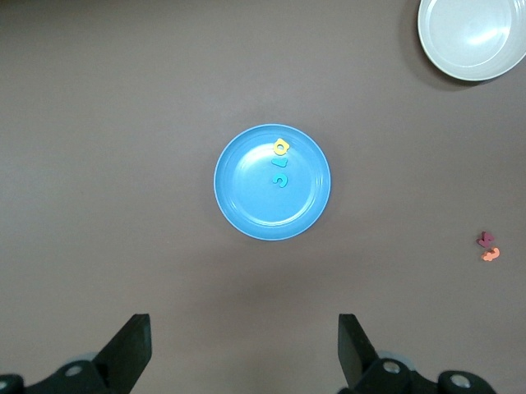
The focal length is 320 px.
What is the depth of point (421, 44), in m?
0.538
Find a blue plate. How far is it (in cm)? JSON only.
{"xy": [273, 189], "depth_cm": 55.7}
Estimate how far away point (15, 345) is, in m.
0.594
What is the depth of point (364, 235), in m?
0.574
